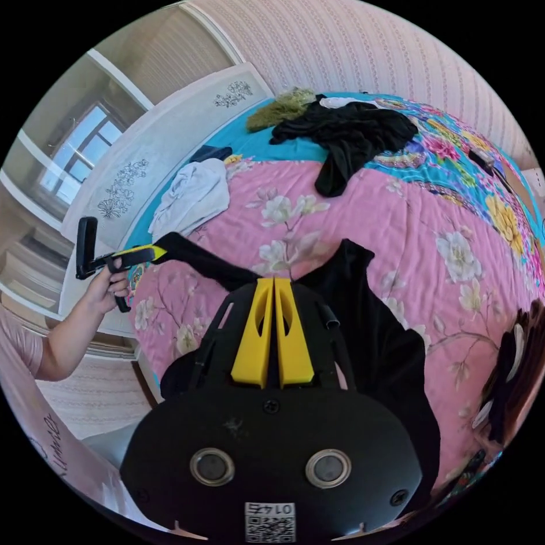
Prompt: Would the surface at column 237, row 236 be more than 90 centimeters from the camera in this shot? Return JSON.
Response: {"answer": false}

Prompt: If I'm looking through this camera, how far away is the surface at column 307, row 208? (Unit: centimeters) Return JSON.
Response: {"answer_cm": 34.8}

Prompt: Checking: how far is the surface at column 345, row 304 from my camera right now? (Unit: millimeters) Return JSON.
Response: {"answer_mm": 242}

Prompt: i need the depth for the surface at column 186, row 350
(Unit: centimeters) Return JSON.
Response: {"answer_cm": 33.2}

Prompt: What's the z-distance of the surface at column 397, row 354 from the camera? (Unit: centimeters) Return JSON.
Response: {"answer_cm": 18.0}

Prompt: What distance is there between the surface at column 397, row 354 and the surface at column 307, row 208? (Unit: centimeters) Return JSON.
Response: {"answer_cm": 33.2}

